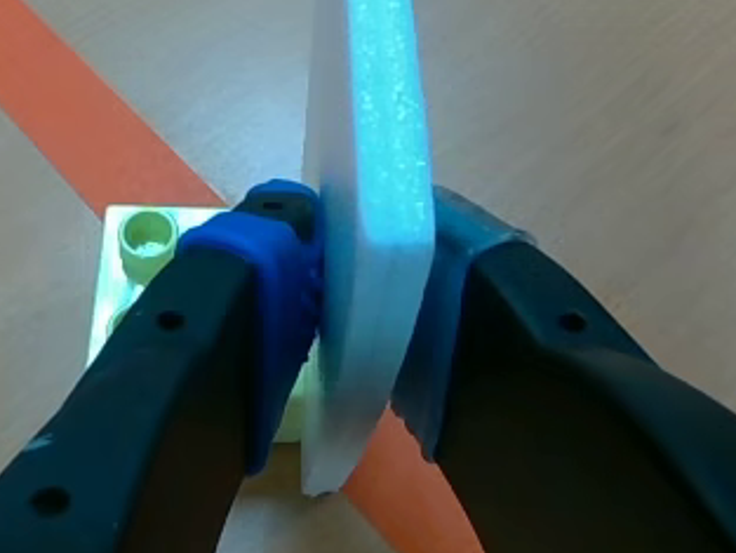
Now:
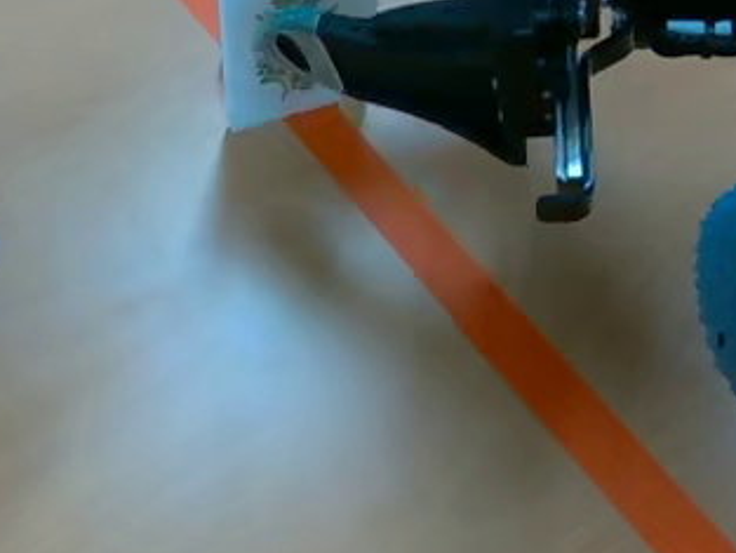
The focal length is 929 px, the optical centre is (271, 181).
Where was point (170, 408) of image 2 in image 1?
out of view
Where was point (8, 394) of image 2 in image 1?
out of view
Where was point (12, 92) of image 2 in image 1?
out of view
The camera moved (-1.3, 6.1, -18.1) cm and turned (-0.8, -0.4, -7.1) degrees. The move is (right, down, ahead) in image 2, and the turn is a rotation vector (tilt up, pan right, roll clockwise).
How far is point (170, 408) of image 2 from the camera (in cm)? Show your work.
In image 1: out of view, so can't triangulate
Depth by eye ≈ 27.2 cm
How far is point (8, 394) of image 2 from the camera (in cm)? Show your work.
In image 1: out of view, so can't triangulate
Depth by eye ≈ 27.3 cm
